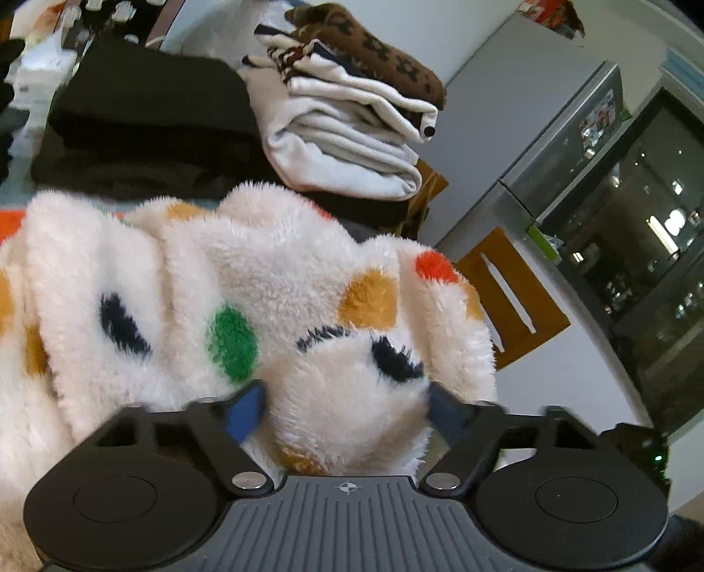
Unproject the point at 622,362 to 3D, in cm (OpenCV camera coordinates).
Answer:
(131.5, 27.9, 115.1)

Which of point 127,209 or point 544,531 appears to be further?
point 127,209

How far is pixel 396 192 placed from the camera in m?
0.447

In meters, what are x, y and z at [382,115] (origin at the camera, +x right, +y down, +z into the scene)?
(0.044, -0.242, 0.369)

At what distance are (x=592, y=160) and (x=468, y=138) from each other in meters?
0.734

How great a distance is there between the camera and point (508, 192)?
1.045 m

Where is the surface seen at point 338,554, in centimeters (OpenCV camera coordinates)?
(-0.2, 4.1, 4.2)

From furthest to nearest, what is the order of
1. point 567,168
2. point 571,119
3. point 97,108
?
1. point 567,168
2. point 571,119
3. point 97,108

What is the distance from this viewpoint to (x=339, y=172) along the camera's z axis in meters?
0.373

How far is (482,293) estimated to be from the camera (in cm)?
101.2

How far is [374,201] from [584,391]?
1485 mm

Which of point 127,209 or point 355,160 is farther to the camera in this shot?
point 355,160

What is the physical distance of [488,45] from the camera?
960mm

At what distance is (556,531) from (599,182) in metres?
1.915

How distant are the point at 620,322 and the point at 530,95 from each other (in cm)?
111.0

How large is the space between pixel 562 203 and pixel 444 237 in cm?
81.7

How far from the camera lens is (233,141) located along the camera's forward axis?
28.0cm

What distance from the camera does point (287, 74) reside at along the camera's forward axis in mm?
297

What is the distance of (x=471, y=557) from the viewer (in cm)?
4.0

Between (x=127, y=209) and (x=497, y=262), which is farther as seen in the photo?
(x=497, y=262)

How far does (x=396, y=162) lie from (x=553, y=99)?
0.955 meters

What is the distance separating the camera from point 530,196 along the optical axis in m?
1.154

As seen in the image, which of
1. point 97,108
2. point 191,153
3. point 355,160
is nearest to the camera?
point 97,108
